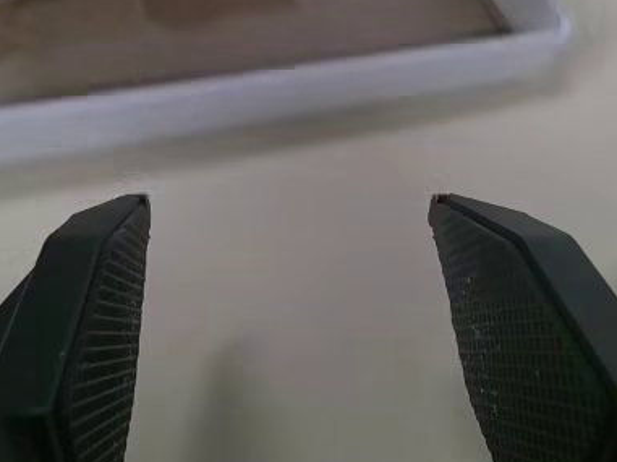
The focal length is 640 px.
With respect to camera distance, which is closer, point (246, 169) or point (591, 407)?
point (591, 407)

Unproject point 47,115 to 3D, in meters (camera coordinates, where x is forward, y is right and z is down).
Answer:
(0.148, -0.063, -0.028)

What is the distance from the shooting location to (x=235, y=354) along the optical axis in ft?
0.448

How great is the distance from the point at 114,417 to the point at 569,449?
0.048 metres

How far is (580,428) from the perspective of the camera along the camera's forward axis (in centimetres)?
6.7

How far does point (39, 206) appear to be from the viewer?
0.149 meters

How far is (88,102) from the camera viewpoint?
0.150 metres

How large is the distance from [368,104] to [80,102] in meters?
0.083

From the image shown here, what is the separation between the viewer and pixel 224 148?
16.7 cm

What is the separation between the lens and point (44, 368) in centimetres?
6.0

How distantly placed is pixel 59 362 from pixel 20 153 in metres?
0.108

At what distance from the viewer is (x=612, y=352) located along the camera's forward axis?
0.216 feet

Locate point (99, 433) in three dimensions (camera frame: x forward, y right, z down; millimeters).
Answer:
(68, -22, 22)

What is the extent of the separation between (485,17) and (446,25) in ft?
0.056

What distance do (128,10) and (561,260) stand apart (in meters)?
0.151

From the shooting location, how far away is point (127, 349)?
8.0 cm

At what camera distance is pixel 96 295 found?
0.069m

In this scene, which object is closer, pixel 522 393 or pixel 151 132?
pixel 522 393

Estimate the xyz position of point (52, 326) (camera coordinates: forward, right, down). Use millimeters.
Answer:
(64, -26, 10)

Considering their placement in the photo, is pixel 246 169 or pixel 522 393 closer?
pixel 522 393

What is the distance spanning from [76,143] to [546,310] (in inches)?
4.85
